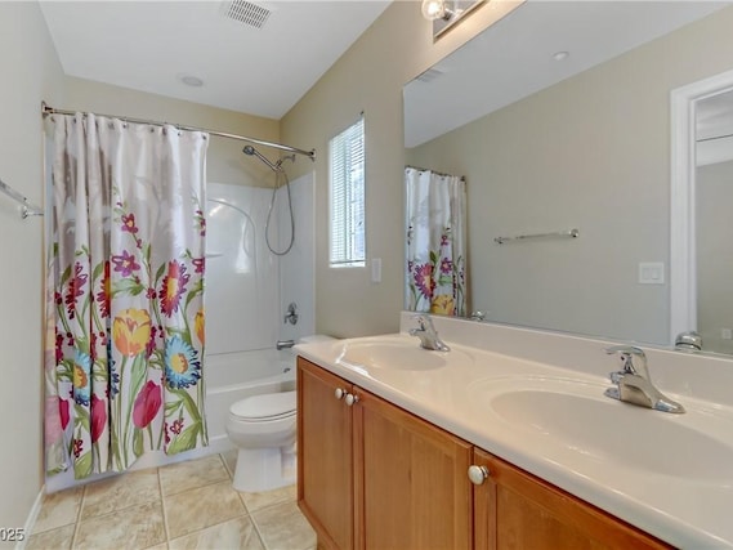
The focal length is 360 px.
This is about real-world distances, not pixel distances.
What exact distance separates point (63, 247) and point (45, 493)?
48.5 inches

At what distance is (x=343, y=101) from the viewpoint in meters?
2.14

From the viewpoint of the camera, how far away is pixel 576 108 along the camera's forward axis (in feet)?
3.48

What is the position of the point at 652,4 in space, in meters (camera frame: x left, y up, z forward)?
(-0.72, 0.68, 0.90)

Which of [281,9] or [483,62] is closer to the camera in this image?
[483,62]

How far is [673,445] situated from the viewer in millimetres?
691

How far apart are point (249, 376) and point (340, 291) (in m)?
1.22

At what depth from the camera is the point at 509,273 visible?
125 cm

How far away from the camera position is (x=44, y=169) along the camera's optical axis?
69.6 inches

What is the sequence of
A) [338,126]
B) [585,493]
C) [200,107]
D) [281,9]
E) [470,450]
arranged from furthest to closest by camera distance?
[200,107] → [338,126] → [281,9] → [470,450] → [585,493]

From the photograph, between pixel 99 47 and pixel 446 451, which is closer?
pixel 446 451

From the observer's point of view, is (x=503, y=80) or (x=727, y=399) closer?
(x=727, y=399)

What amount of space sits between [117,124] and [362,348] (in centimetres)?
180

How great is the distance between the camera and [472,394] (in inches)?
33.4

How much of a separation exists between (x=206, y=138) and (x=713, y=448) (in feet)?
8.00

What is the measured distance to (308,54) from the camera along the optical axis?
6.99 feet

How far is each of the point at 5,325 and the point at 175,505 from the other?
1.08 meters

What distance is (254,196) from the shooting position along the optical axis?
3.01 m

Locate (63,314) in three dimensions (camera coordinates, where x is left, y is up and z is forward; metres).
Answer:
(1.52, -0.20, 1.77)

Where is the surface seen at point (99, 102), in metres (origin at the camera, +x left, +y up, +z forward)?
(1.82, 1.18, 2.40)

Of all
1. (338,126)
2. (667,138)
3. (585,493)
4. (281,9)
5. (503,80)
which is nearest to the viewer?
(585,493)

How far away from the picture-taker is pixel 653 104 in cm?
89

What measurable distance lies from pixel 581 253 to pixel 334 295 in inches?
58.4
